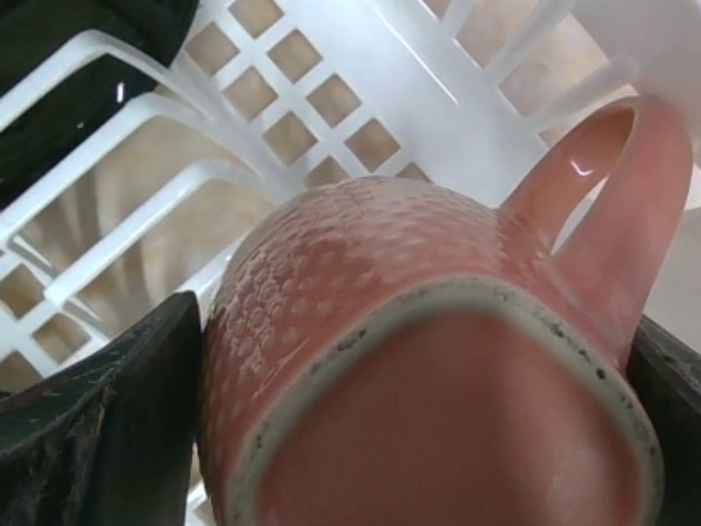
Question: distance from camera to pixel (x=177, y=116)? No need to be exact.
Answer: 21 cm

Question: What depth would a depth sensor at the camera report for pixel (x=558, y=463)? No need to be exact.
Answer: 9 cm

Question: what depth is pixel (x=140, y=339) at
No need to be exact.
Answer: 12 cm

